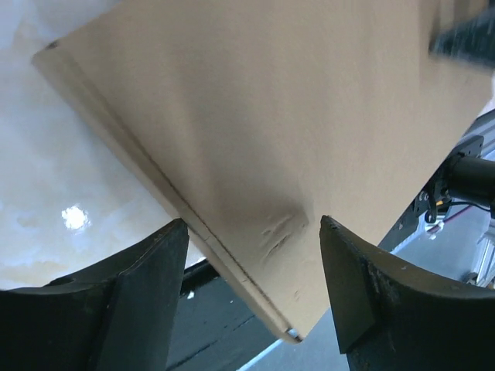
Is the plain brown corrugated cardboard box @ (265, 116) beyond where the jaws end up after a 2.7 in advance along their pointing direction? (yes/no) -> No
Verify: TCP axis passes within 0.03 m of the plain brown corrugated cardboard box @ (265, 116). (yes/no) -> No
